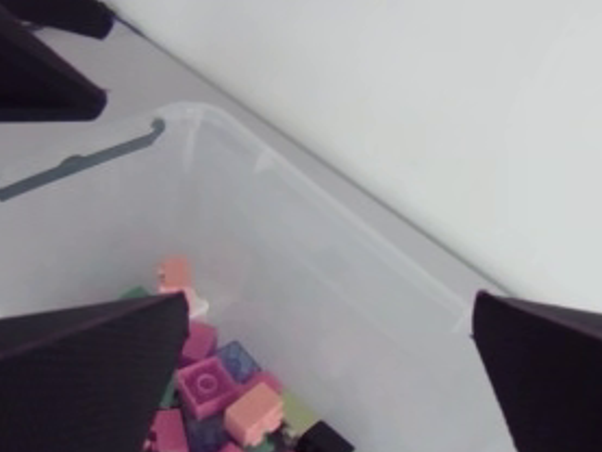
Between the point at (346,314) and the point at (572,74), the greater distance from the camera belongs to the point at (572,74).
From the viewpoint of this photo, the point at (370,77) is 0.500 m away.
Seen from the camera, the point at (570,331) lies at a depth of 0.073 m.
